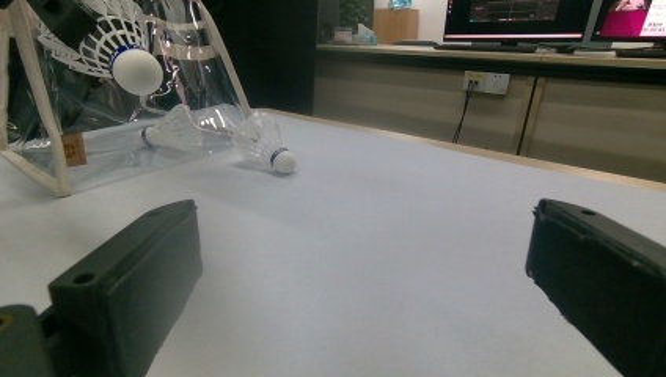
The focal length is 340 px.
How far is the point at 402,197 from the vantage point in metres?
0.341

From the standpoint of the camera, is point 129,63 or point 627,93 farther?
point 627,93

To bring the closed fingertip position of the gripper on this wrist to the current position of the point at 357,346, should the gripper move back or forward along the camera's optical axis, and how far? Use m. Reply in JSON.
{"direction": "forward", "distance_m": 0.067}

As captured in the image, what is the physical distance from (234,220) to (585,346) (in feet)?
0.827

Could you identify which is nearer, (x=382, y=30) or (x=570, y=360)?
(x=570, y=360)

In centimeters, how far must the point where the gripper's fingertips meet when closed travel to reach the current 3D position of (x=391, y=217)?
19.7

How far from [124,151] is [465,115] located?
1.085 metres

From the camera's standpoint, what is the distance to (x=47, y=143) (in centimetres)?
34.8

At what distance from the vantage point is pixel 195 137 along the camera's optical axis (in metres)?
0.425

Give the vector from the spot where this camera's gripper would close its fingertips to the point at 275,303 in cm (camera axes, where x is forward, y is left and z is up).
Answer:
(9.3, 4.3, -6.3)

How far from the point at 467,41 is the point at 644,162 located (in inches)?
27.98

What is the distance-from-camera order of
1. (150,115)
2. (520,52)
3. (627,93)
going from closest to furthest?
(150,115)
(627,93)
(520,52)

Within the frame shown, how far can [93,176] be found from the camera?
1.165 feet

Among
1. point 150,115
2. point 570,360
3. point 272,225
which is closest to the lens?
point 570,360

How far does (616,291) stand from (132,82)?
0.234m

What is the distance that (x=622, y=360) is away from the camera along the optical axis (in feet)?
0.198

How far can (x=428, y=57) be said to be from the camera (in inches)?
47.32

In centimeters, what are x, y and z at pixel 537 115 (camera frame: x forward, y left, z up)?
(105.1, -63.7, 22.5)

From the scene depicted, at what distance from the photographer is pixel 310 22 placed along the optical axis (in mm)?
1062

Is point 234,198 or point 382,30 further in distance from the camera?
point 382,30

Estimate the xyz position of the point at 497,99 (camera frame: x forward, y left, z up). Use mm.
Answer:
(1107, -537, 288)

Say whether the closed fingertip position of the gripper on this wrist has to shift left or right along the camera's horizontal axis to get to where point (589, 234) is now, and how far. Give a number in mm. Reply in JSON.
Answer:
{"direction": "right", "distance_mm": 41}

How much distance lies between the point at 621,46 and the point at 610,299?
1396mm

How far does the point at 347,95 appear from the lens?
4.749 feet

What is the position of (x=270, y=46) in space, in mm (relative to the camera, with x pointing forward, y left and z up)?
(1048, 189, 436)

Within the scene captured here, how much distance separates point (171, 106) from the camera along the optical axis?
1.322ft
